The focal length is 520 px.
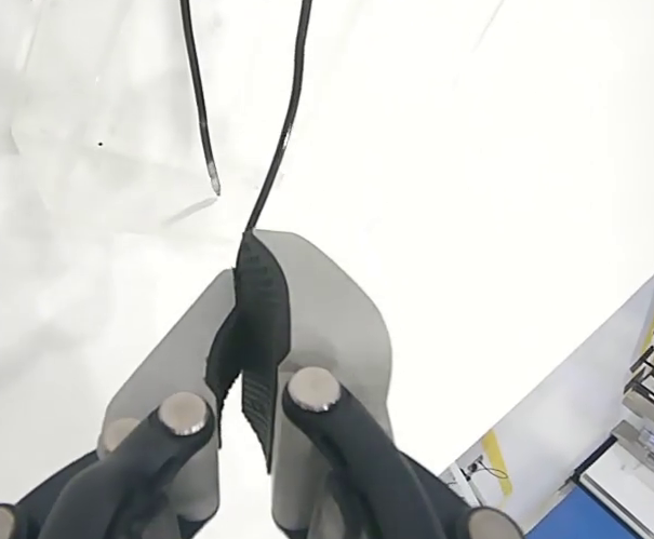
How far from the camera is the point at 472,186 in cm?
28.0

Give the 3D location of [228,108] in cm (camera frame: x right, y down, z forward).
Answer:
(-3.3, -4.9, 15.9)

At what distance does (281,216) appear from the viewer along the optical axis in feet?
0.664

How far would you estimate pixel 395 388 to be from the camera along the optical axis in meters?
0.369

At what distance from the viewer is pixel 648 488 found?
464.7cm

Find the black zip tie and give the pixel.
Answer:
[296,50]

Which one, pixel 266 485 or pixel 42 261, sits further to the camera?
pixel 266 485

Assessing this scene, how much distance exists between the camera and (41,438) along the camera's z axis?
0.192 metres

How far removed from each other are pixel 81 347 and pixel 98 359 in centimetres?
1.1

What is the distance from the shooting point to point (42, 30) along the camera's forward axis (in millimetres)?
113

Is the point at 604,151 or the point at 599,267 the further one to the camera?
the point at 599,267

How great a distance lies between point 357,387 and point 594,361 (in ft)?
12.936

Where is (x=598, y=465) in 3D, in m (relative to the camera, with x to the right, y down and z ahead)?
(2.265, 1.705, 4.839)

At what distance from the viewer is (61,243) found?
0.490ft

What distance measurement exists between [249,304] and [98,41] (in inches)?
3.11

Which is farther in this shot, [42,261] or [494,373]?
[494,373]

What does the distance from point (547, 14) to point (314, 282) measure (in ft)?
0.658

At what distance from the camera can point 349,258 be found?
24.8cm
